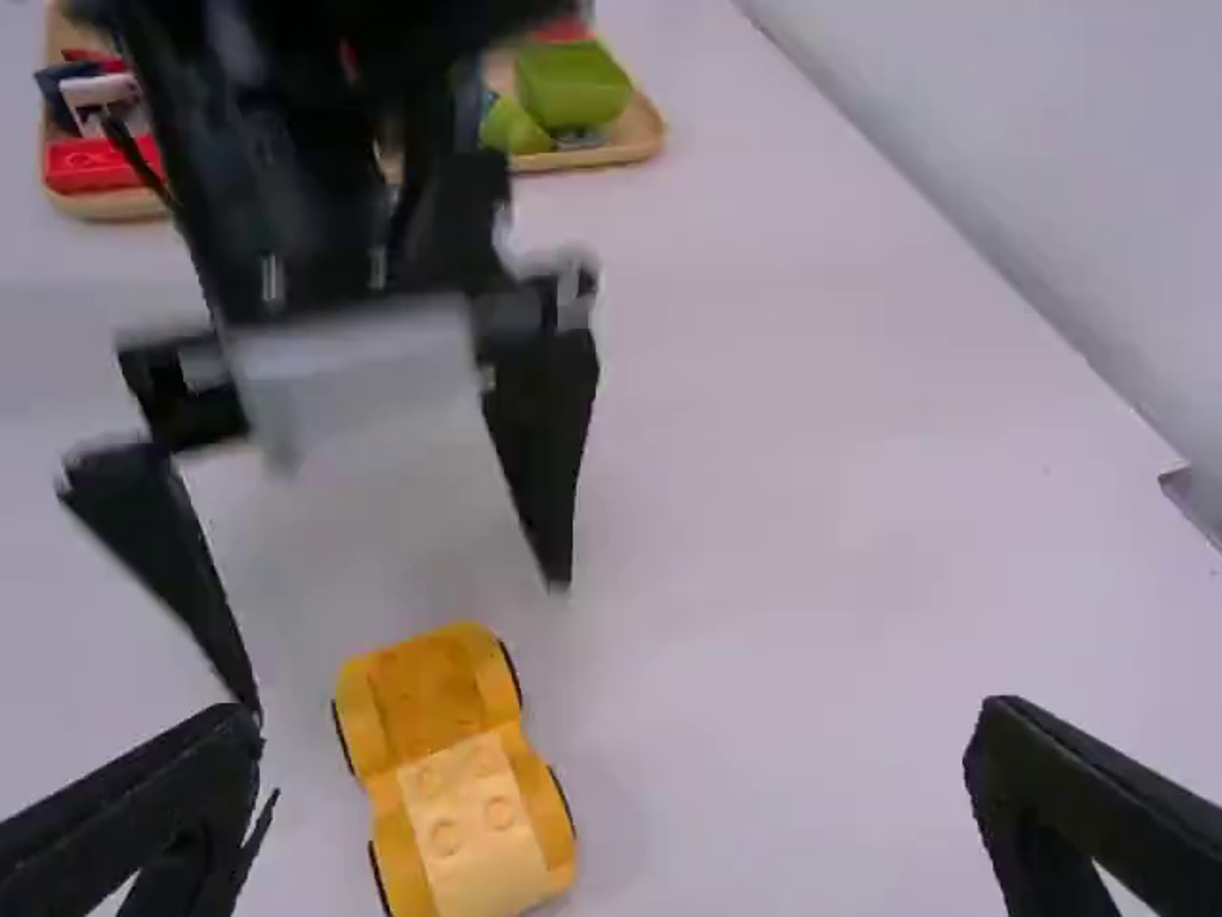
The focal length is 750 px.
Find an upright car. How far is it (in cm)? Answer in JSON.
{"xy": [430, 690], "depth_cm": 24.9}
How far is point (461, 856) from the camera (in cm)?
20.9
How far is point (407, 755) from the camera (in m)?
0.23
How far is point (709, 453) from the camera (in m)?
0.36
